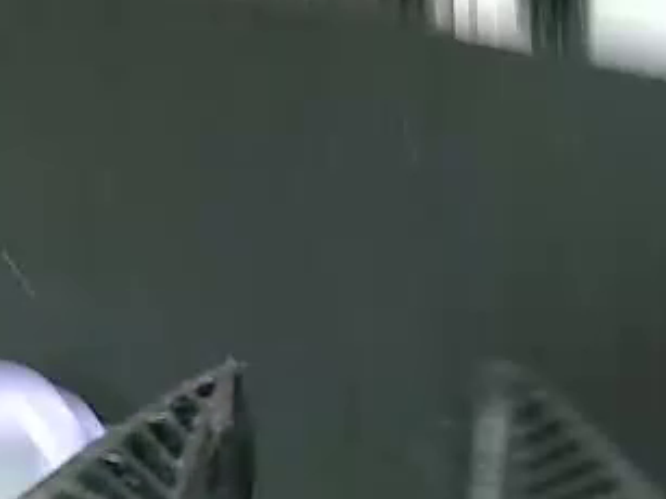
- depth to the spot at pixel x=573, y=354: 304 mm
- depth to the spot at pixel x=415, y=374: 293 mm
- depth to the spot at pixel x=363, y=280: 302 mm
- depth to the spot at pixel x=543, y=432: 115 mm
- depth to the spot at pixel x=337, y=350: 292 mm
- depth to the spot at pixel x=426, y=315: 300 mm
